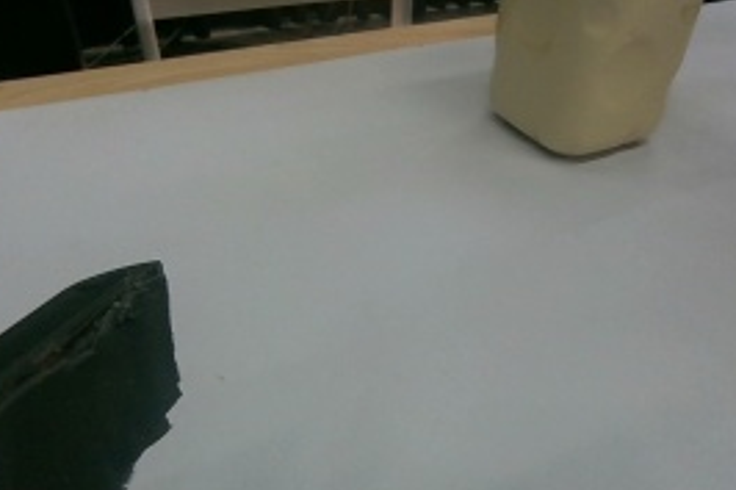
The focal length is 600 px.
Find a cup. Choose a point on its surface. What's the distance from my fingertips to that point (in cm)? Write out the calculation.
Where the fingertips would meet: at (463, 306), depth ≈ 11.4 cm
Cup: at (599, 40), depth ≈ 28.2 cm
Ahead = object depth - fingertip depth = 28.2 - 11.4 = 16.8 cm
Right of the fingertips ≈ 7.8 cm
Down from the fingertips ≈ -11.4 cm
Total distance = sqrt(ahead^2 + right^2 + down^2) = sqrt(16.8^2 + 7.8^2 + (-11.4)^2) = 21.7 cm
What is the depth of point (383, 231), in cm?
27.1
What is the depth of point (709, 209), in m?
0.302
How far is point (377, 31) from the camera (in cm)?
52.8
